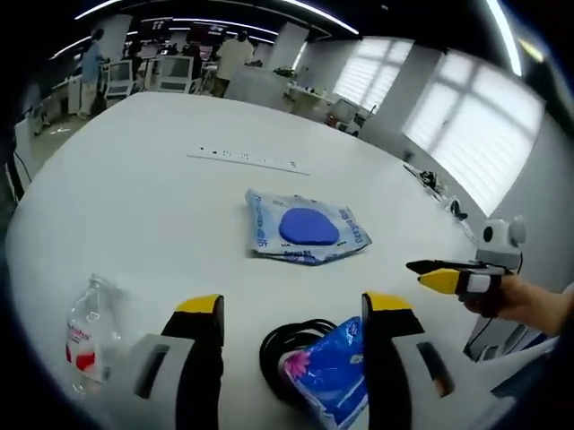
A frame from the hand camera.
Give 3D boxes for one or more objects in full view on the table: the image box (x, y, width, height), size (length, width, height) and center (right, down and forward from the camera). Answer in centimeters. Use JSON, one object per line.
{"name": "wet wipes package", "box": [246, 189, 126, 76], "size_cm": [21.0, 12.1, 2.6], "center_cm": [3.9, 2.0, 30.5]}

